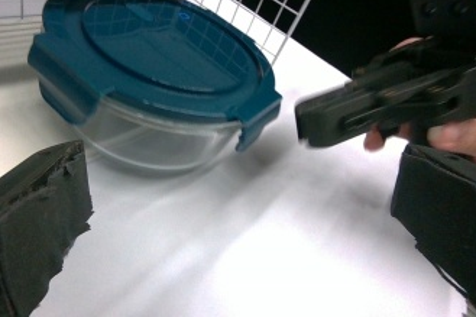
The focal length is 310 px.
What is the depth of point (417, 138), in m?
0.201
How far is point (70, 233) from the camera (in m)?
0.078
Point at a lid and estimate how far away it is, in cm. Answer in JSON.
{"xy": [203, 75], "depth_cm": 20.5}
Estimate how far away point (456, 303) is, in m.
0.239
